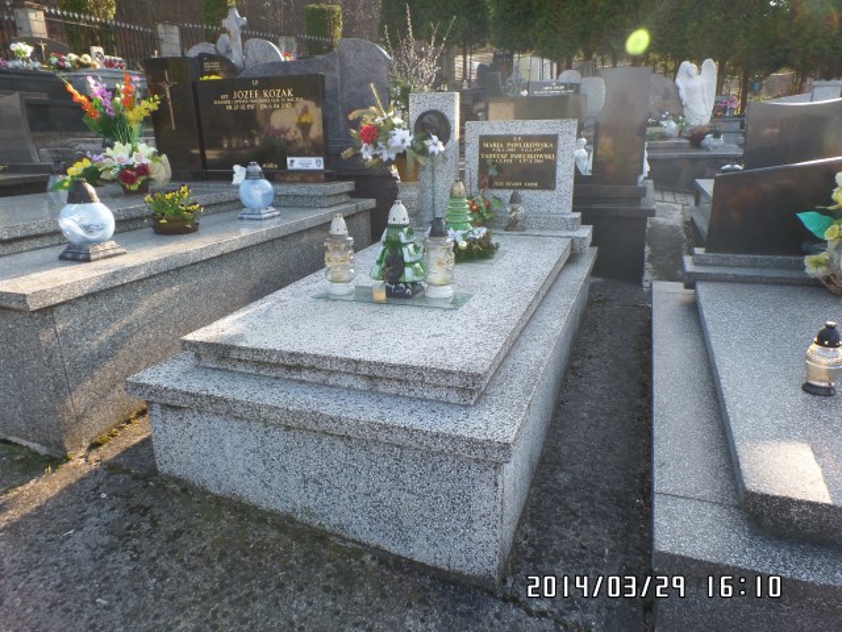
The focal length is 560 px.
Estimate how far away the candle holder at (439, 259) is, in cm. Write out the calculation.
Endpoints: (439, 216), (439, 300)
Actual size ≈ 29.5 cm
Apparent size = 300 − 216 = 84 px
Depth = focal length × actual size ÷ apparent size = 560 × 29.5 ÷ 84 = 196.7 cm
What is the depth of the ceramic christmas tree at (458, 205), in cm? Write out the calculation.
Endpoints: (455, 180), (465, 231)
Actual size ≈ 24.0 cm
Apparent size = √((465 − 455)² + (231 − 180)²) = 52 px
Depth = focal length × actual size ÷ apparent size = 560 × 24.0 ÷ 52 = 258.5 cm
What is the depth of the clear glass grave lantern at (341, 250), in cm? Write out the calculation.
Endpoints: (337, 213), (340, 296)
Actual size ≈ 30.7 cm
Apparent size = √((340 − 337)² + (296 − 213)²) = 83 px
Depth = focal length × actual size ÷ apparent size = 560 × 30.7 ÷ 83 = 207.1 cm
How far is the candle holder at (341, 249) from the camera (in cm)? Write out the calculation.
Endpoints: (337, 213), (340, 296)
Actual size ≈ 30.7 cm
Apparent size = √((340 − 337)² + (296 − 213)²) = 83 px
Depth = focal length × actual size ÷ apparent size = 560 × 30.7 ÷ 83 = 207.1 cm
